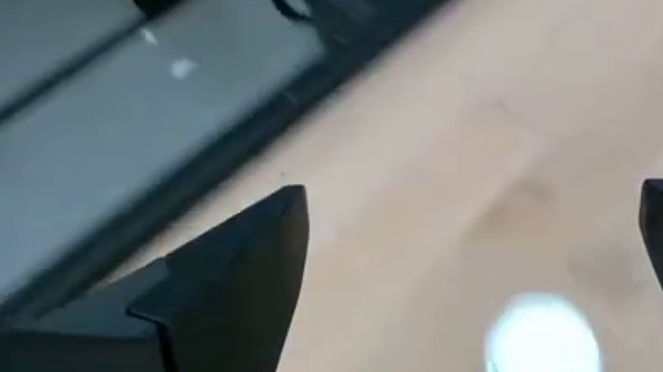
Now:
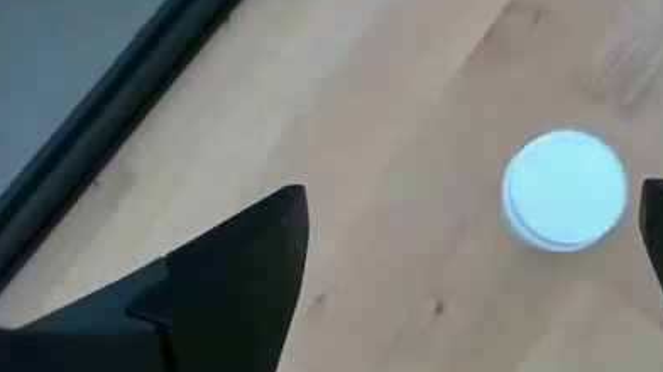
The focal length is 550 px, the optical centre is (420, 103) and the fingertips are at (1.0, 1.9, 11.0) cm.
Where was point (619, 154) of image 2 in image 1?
[597, 334]
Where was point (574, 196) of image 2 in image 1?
[550, 369]
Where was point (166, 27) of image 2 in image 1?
[210, 153]
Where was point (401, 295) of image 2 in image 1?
out of view
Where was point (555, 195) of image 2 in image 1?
[533, 365]
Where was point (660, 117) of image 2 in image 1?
[646, 309]
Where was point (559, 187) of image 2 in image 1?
[537, 357]
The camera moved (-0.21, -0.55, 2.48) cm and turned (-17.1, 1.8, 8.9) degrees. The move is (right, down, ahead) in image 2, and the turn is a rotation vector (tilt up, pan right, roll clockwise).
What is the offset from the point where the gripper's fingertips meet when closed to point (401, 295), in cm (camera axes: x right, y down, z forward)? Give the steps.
In image 1: out of view, so can't triangulate
Estimated depth ≈ 23.4 cm
Right of the camera = (x − centre x) × depth / focal length = (401 − 420) × 23.4 / 550 = -0.8 cm
Down from the camera = (y − centre y) × depth / focal length = (295 − 103) × 23.4 / 550 = 8.2 cm
Offset = (right, down, depth) − fingertips = (-0.8, 8.2, 23.4) − (1.0, 1.9, 11.0) = (-1.8, 6.3, 12.4) cm
Between the fingers? no
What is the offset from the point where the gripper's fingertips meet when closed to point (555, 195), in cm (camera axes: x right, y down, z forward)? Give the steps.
In image 1: (533, 365)
Lens distortion: small
Without the rotation = (533, 365) rotated by (17.1, -1.8, -8.9) degrees = (530, 167)
Shift in y = 167 − 195 = -28 px
Pixels from centre = 167 − 103 = 64 px
Depth = (focal length × move down − pixels from centre × move ahead) / shift = (550 × (-0.55) − 64 × 2.48) / (-28) = (-302.5 − 158.72) / (-28) = -461.22 / (-28) = 16.5 cm
Right of the camera = (x − centre x) × depth / focal length = (555 − 420) × 16.5 / 550 = 4.0 cm
Down from the camera = (y − centre y) × depth / focal length = (195 − 103) × 16.5 / 550 = 2.8 cm
Offset = (right, down, depth) − fingertips = (4.0, 2.8, 16.5) − (1.0, 1.9, 11.0) = (3.0, 0.9, 5.5) cm
Between the fingers? no
